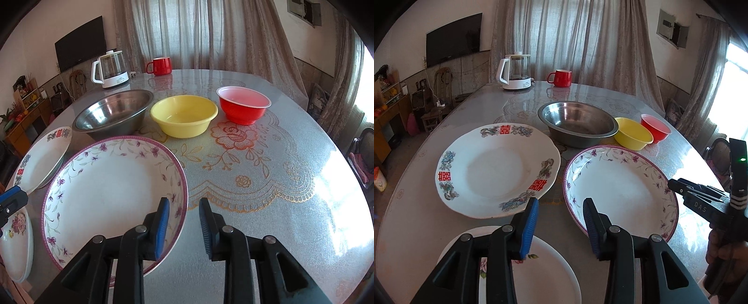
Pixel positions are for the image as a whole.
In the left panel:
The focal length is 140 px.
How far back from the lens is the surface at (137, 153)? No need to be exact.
About 20 centimetres.

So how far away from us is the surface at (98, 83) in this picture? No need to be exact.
About 47 centimetres.

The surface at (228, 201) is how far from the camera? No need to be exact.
About 16 centimetres.

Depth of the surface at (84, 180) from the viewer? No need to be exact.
About 18 centimetres.

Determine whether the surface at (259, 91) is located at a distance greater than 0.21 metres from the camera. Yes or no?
Yes.

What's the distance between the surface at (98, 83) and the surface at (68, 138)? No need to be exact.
About 42 centimetres.

